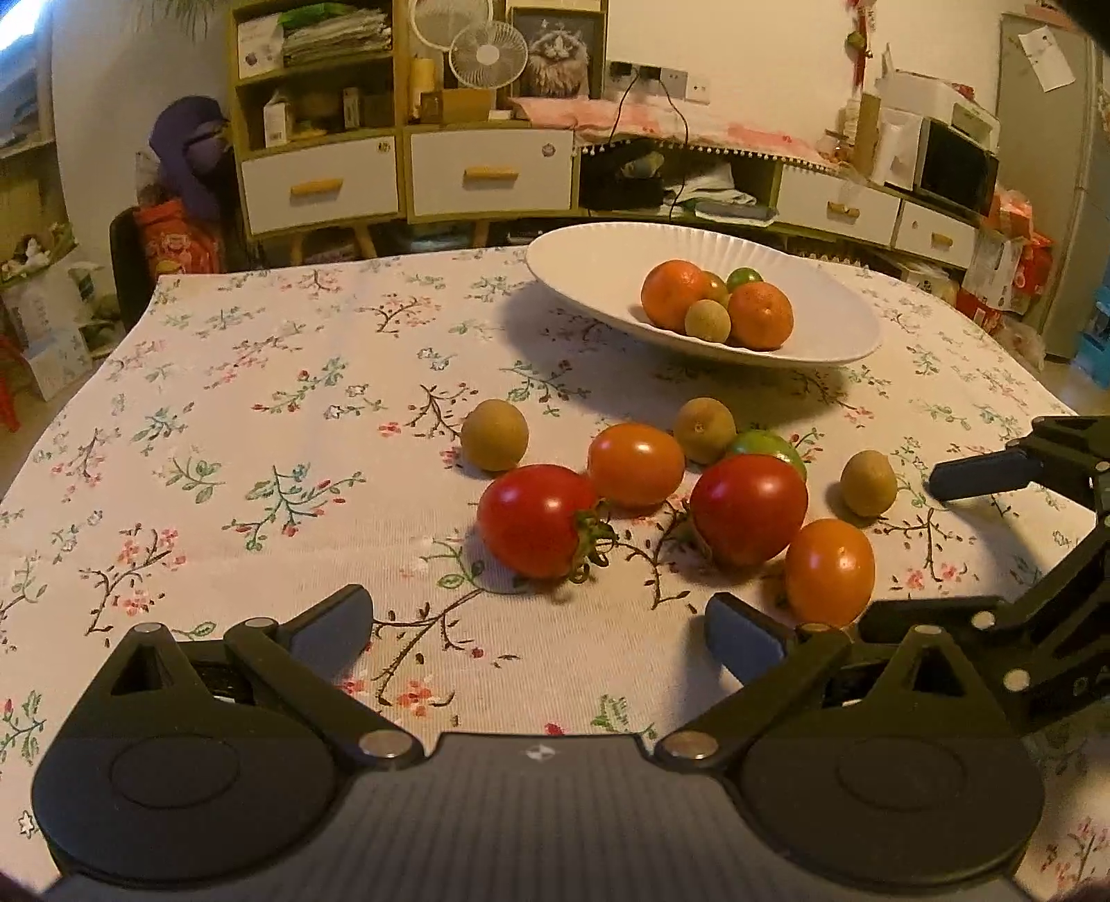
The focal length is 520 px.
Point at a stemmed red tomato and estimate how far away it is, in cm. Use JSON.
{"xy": [538, 520], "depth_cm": 14.6}
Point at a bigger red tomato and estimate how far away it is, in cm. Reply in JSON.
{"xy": [749, 510], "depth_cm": 14.8}
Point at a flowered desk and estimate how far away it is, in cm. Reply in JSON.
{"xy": [229, 416], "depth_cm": 21.9}
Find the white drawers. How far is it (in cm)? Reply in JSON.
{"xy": [489, 173], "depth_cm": 99.6}
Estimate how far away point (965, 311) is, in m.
1.323
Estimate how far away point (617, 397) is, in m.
0.239
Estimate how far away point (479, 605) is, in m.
0.154
